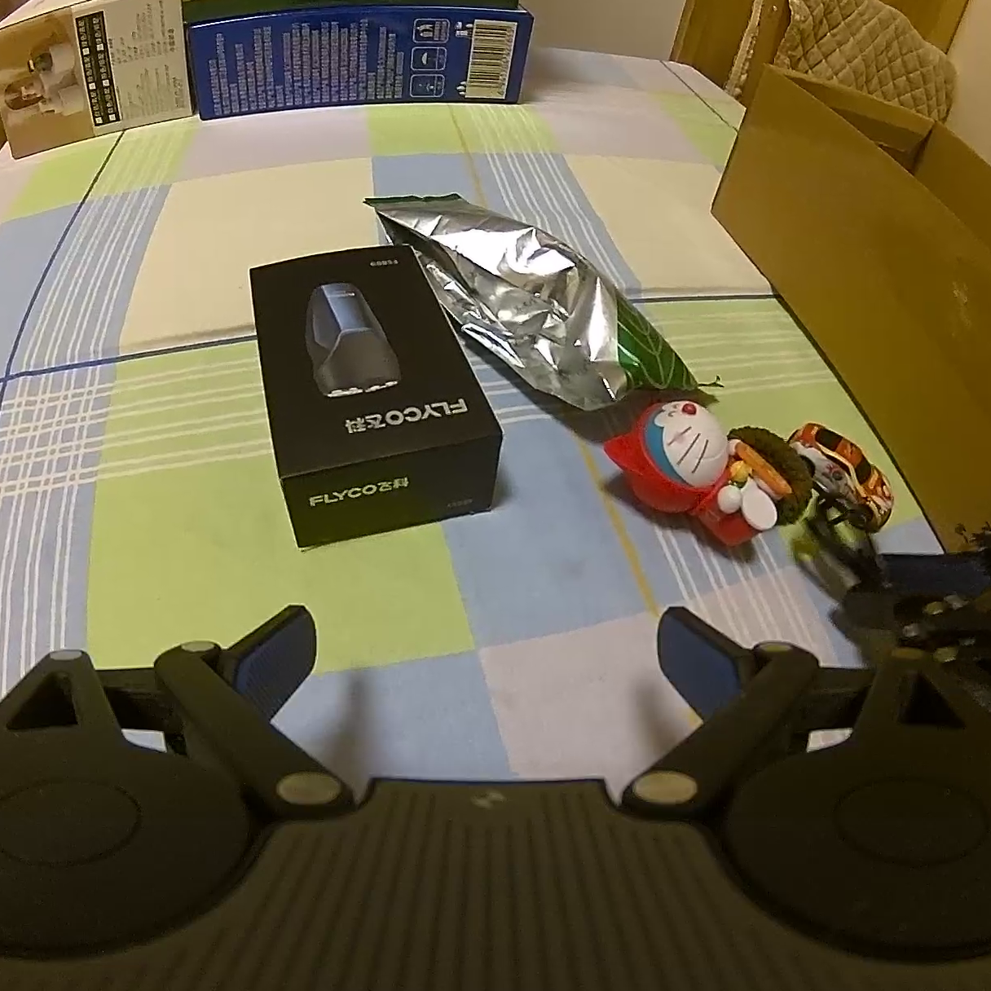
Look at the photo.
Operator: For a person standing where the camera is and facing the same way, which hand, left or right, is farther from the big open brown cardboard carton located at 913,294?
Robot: left
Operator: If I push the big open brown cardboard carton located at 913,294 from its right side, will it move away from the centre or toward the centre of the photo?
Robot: toward the centre
